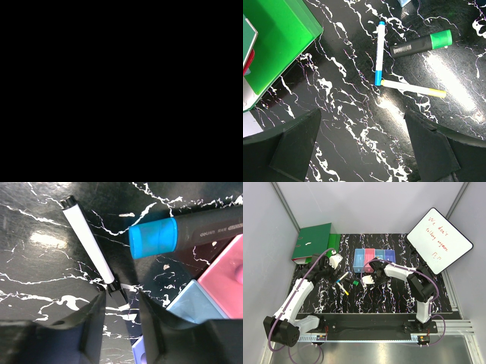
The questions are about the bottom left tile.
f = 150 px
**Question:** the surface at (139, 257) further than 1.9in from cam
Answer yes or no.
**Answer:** Yes

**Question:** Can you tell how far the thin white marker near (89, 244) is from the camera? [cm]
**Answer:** Roughly 10.9cm from the viewpoint.

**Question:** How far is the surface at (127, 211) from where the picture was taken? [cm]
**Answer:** The surface at (127, 211) sits about 10.5cm away.

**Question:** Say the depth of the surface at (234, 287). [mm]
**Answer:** Roughly 128mm from the viewpoint.

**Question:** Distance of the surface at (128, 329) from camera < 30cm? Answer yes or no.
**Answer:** Yes

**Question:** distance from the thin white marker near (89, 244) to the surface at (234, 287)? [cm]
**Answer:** approx 12.7cm

